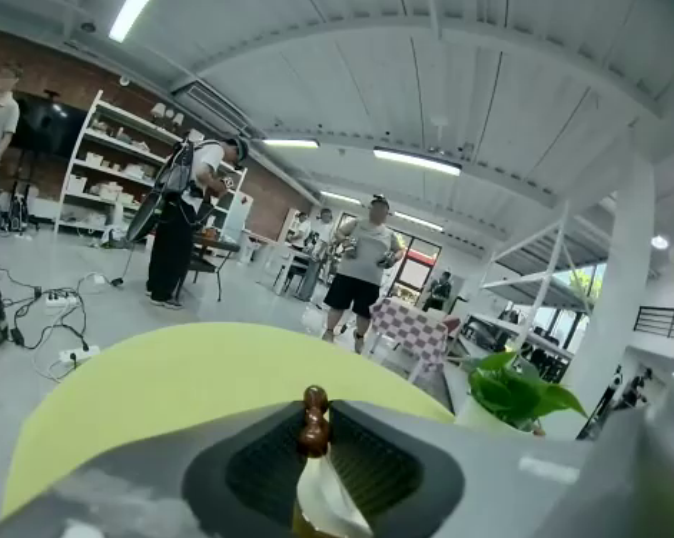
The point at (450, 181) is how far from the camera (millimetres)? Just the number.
3165

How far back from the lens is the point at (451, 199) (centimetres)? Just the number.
371.7

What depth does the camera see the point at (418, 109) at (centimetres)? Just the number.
207.4

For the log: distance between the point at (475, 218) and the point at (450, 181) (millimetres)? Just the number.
1230

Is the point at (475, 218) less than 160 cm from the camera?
no

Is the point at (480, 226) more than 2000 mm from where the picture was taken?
yes

